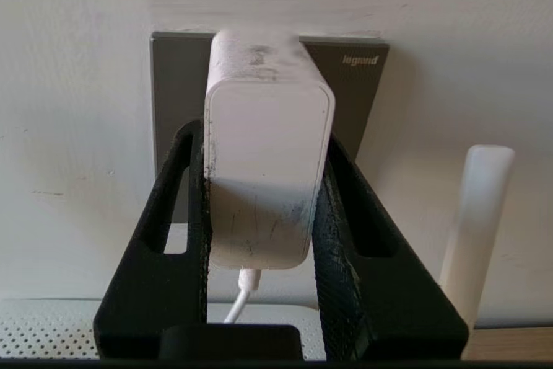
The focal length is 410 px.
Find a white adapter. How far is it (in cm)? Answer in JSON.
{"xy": [270, 100], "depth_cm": 8.8}
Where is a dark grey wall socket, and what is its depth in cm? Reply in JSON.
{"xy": [347, 57], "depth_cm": 15.0}
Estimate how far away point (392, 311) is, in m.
0.07
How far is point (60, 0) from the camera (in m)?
0.14
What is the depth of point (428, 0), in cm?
15.2
